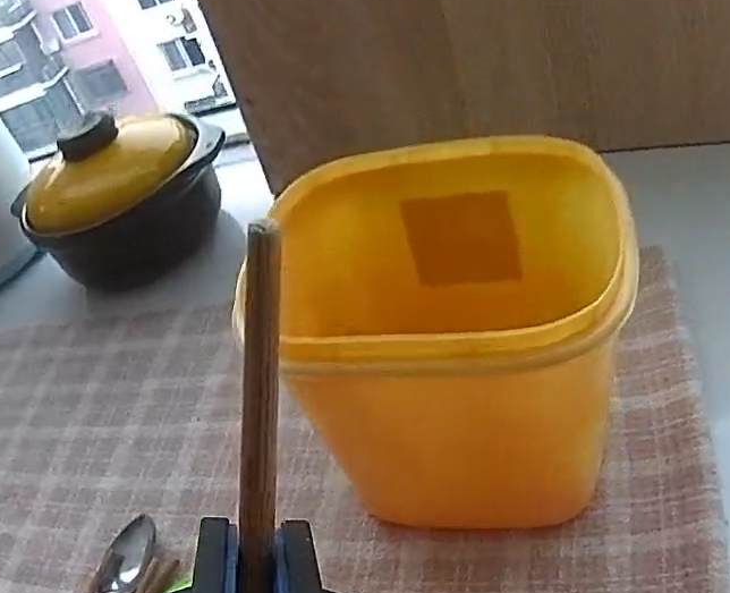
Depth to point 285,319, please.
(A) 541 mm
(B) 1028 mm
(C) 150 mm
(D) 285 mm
D

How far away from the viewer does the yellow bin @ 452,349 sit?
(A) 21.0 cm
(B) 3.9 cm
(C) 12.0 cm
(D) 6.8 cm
A

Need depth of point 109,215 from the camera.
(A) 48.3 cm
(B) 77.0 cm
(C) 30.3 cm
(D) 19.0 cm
A

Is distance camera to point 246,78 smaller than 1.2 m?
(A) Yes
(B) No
A

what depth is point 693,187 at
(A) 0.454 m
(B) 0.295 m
A

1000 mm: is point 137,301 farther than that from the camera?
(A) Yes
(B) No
B

